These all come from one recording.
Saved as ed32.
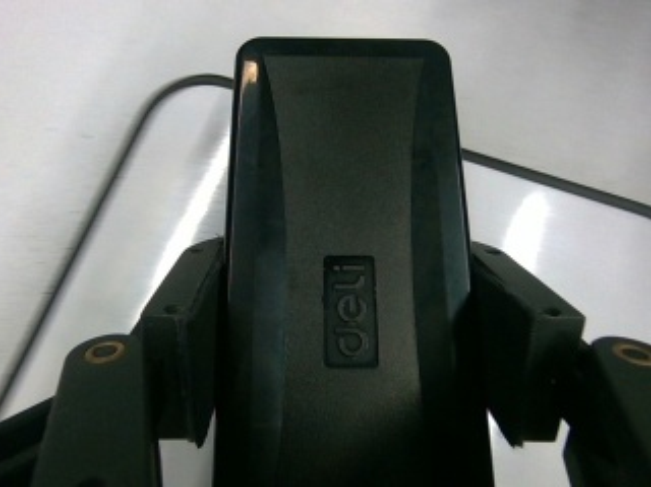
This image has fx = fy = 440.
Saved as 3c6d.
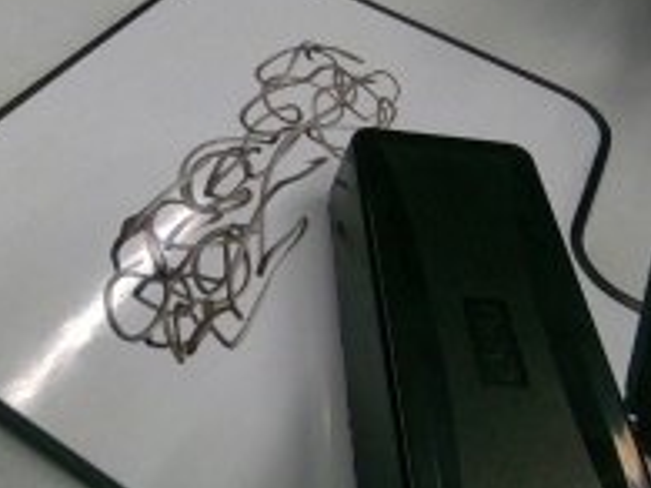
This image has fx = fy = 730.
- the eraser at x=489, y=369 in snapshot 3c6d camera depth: 15 cm
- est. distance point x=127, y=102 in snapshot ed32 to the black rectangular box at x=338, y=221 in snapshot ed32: 9 cm
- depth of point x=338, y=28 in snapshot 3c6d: 26 cm
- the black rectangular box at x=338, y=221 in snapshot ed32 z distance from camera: 8 cm
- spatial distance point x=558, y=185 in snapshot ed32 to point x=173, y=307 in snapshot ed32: 11 cm
